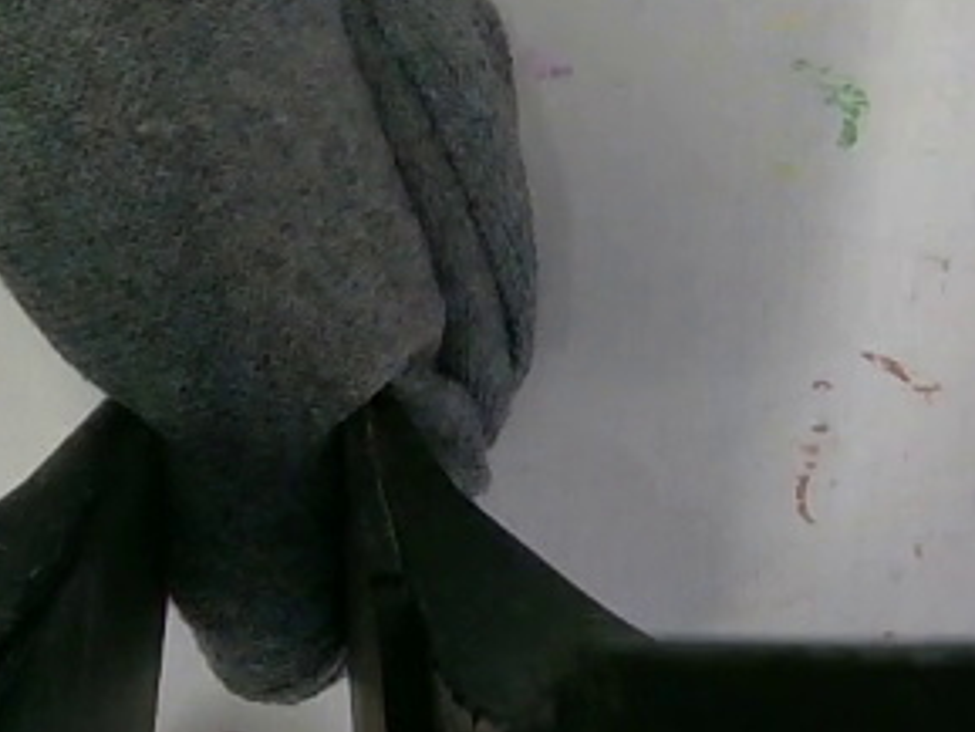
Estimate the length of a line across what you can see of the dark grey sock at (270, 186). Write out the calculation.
Actual size: about 5.5 cm
Edge pixels: (38, 321), (508, 49)
Apparent size = sqrt((508 - 38)^2 + (321 - 49)^2) = 543 px
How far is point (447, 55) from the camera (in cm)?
12.7
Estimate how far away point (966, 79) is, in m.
0.130
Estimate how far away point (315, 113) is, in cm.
12.2
